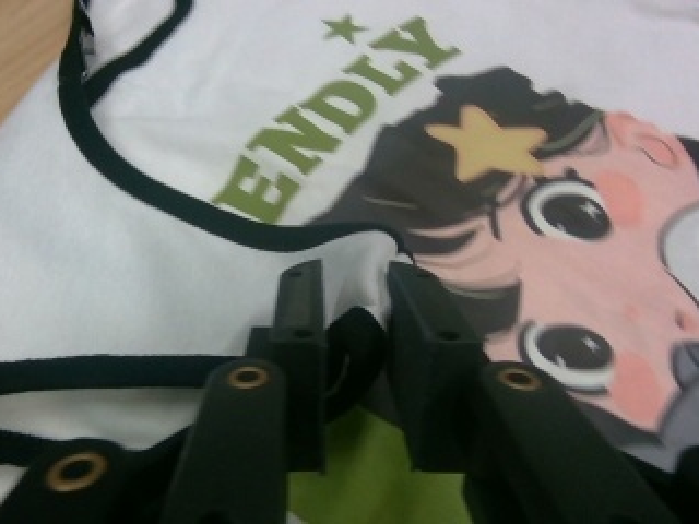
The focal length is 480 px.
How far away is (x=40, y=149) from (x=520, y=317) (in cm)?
15.7

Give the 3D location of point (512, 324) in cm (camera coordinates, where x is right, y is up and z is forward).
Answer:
(4.2, -1.6, 12.9)

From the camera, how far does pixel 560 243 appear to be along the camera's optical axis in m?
0.142

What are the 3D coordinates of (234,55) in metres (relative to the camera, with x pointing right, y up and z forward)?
(-0.046, 0.083, 0.186)

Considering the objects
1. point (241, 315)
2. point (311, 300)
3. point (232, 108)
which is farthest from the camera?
point (232, 108)

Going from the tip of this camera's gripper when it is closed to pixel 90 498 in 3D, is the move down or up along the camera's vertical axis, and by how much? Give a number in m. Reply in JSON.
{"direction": "down", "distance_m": 0.019}

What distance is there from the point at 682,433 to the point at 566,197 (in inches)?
2.74

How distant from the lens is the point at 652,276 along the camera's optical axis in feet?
0.450

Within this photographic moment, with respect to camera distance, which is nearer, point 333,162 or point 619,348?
point 619,348

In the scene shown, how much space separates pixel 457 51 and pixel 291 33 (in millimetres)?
67

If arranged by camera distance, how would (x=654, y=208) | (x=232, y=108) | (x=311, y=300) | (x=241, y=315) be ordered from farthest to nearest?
(x=232, y=108) > (x=654, y=208) > (x=241, y=315) > (x=311, y=300)

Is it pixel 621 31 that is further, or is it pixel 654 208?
pixel 621 31

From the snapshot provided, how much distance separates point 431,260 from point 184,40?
5.49 inches

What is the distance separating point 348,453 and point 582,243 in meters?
0.089

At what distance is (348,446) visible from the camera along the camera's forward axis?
112 mm

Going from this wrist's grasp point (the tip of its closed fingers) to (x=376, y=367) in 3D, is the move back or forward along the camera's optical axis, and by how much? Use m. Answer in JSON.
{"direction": "back", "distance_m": 0.021}

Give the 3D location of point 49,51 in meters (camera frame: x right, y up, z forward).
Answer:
(-0.130, 0.092, 0.194)

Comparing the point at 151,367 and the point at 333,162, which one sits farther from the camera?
the point at 333,162

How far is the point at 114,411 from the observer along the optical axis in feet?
0.304

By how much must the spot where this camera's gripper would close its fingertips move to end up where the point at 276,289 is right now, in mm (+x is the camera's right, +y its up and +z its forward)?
(-18, 1, 1)

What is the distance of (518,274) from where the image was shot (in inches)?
5.39

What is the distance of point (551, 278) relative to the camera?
13.6 cm

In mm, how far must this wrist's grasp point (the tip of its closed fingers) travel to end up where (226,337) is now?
30

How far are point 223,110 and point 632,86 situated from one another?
0.146 m

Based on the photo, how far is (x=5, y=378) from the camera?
0.301 feet

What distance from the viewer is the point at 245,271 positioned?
0.400ft

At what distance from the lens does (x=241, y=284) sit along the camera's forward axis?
4.56 inches
